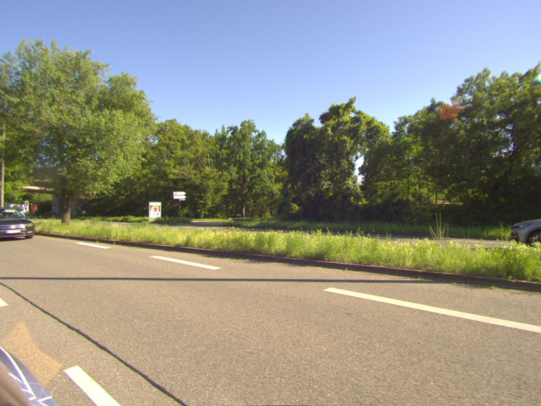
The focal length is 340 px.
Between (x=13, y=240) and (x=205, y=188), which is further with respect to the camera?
(x=205, y=188)

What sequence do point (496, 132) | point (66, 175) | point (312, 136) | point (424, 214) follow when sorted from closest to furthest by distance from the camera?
point (66, 175) → point (496, 132) → point (424, 214) → point (312, 136)

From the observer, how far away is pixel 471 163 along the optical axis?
20578mm

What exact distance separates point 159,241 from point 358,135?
2202 centimetres

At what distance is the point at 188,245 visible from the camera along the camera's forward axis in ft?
35.7

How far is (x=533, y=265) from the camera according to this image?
559 centimetres

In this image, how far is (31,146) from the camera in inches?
686

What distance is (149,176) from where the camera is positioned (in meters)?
53.3

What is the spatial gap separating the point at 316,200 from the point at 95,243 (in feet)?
73.3

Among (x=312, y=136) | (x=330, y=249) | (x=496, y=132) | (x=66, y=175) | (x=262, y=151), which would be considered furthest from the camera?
(x=262, y=151)

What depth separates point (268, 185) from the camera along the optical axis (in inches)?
2089

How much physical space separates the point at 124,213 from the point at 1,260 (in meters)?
50.4

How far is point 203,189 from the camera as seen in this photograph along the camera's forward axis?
147 ft

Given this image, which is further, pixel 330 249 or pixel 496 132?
pixel 496 132

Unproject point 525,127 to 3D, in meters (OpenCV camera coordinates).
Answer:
(14.59, -4.22, 18.64)

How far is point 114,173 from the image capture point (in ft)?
58.3

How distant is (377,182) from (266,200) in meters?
23.2

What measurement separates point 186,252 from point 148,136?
14.7 meters

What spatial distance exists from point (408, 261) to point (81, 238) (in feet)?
45.6

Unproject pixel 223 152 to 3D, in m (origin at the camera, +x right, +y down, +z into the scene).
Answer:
(-6.75, -7.09, 48.90)

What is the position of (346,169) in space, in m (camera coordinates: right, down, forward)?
(7.02, -3.02, 30.82)

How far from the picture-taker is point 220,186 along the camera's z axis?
1848 inches

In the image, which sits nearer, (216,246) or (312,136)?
(216,246)
